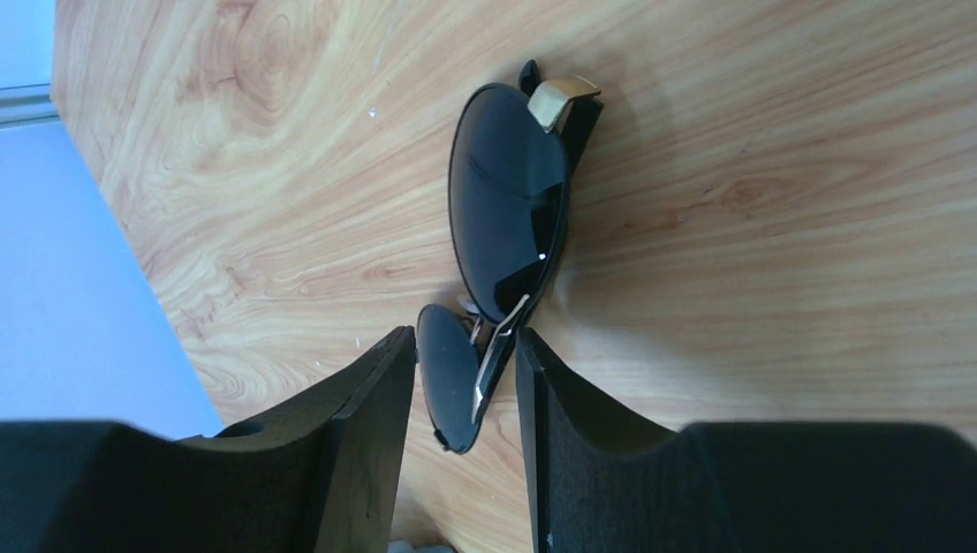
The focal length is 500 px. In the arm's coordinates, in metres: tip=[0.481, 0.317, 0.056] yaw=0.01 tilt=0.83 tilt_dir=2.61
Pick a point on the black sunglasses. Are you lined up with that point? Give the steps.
Black sunglasses: at (508, 207)
Spot straight below the gripper: (475, 331)
Error right in the image ≈ 0.011 m
Error up in the image ≈ 0.043 m
Image right, in the arm's axes = (cos(yaw), sin(yaw)) = (cos(0.01), sin(0.01)) = (1.000, 0.010)
Image up, in the arm's axes = (-sin(yaw), cos(yaw)) = (-0.010, 1.000)
Move = error right × image right + error up × image up = 0.011 × (1.000, 0.010) + 0.043 × (-0.010, 1.000) = (0.011, 0.043) m
Goal = tip + move = (0.481, 0.317) + (0.011, 0.043) = (0.492, 0.360) m
Length of the move = √(0.011² + 0.043²) = 0.044 m
Lined up (within 0.02 m)? 0.044 ≥ 0.02, so no
